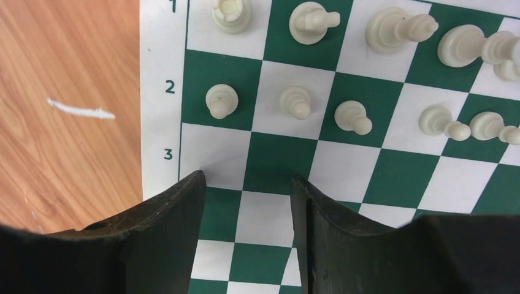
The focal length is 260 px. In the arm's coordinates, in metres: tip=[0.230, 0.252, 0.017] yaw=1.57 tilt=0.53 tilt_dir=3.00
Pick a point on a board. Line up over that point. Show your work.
Board: pixel (273, 156)
Where the gripper would land: (246, 174)
Gap right in the picture ≈ 0.015 m
Gap up in the picture ≈ 0.011 m
Picture right, in the arm's axes = (cos(yaw), sin(yaw)) = (cos(1.57), sin(1.57)) = (0.001, 1.000)
Picture up, in the arm's axes = (-sin(yaw), cos(yaw)) = (-1.000, 0.001)
Move = gap right · picture right + gap up · picture up = 0.015 · (0.001, 1.000) + 0.011 · (-1.000, 0.001) = (-0.011, 0.015) m
New position = tip + move = (0.230, 0.252) + (-0.011, 0.015) = (0.219, 0.267) m
Length of the move = √((-0.011)² + 0.015²) = 0.019 m
Lined up already (within 0.02 m)? 0.019 < 0.02, so yes
